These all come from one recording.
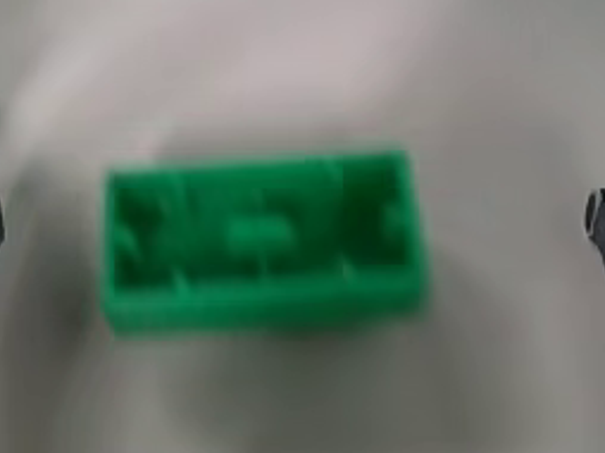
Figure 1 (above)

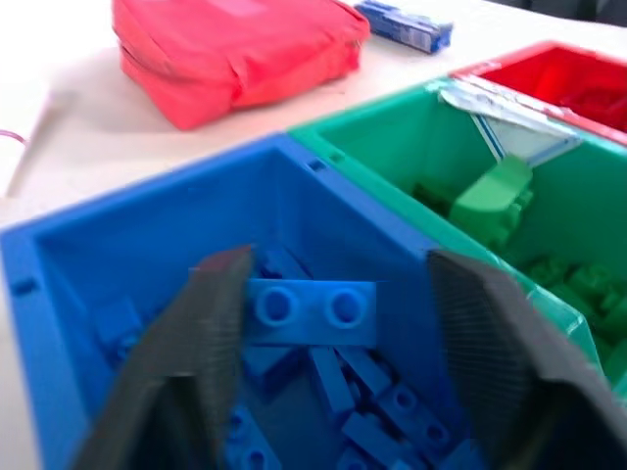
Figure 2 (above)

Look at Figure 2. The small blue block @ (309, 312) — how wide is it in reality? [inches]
0.6

